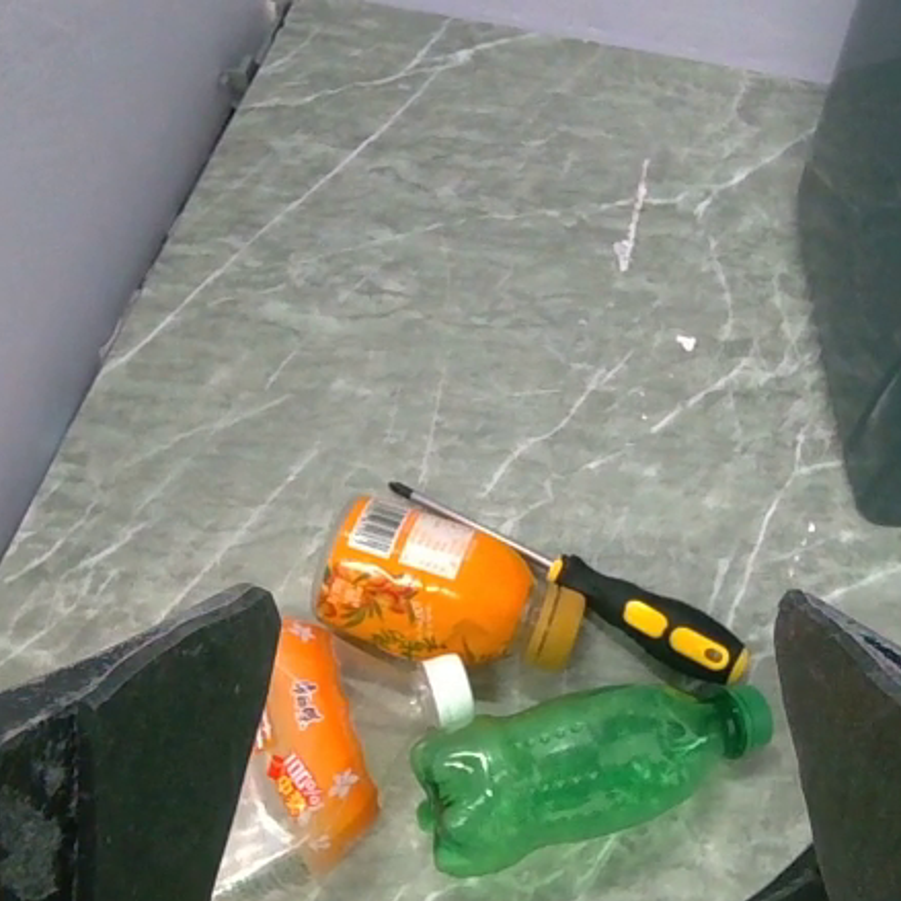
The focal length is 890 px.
sideways offset of the yellow-and-black screwdriver from fingertips: right: 61 millimeters
gripper lateral delta to the orange bottle at (425, 590): left: 54 millimeters
the yellow-and-black screwdriver along-axis distance ahead of gripper: 132 millimeters
